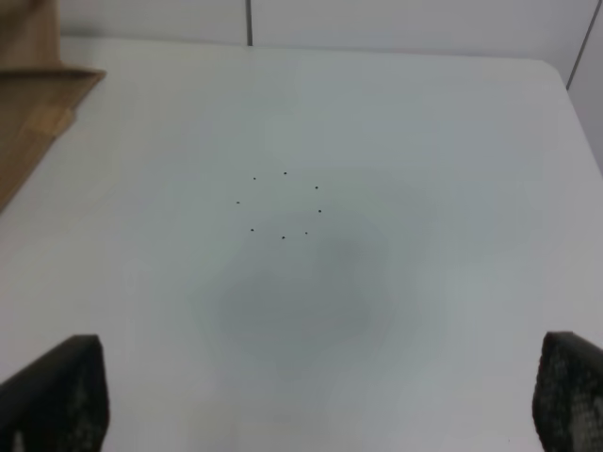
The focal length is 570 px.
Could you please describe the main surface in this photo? It is a smooth, pale grey-white flat surface, like a tabletop.
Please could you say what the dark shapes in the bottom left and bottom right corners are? The gripper's fingers
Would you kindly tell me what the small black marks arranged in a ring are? Small black dots or holes
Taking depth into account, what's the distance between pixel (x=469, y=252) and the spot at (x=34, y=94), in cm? Roughly 47.4 centimetres.
